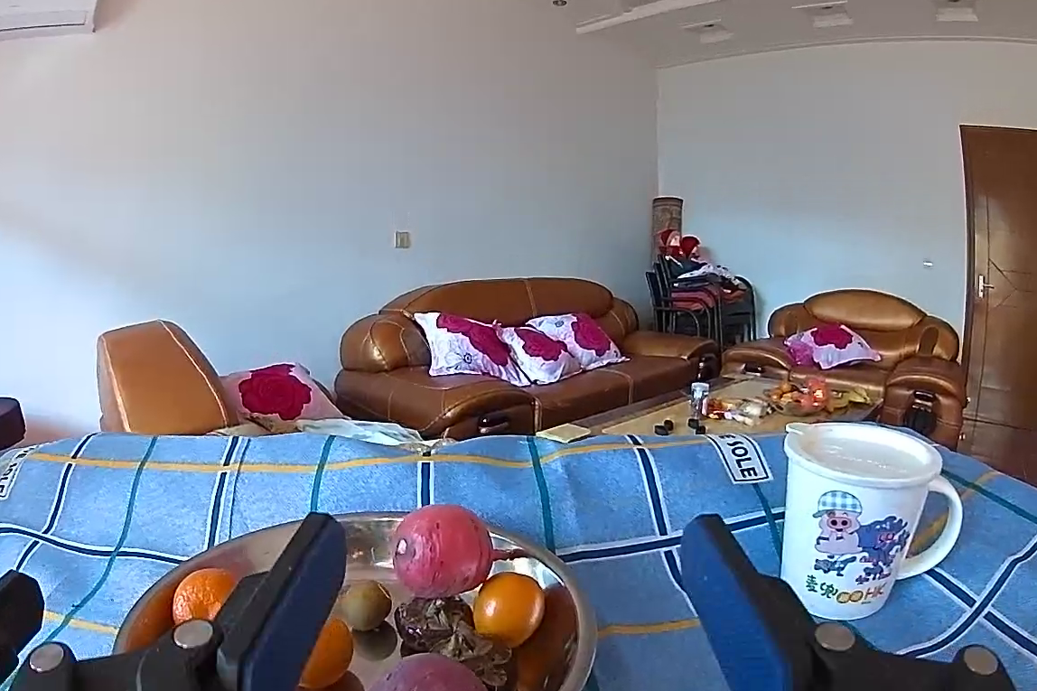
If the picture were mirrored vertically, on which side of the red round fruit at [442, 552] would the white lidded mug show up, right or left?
right
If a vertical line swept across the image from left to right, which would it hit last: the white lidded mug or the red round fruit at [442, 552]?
the white lidded mug
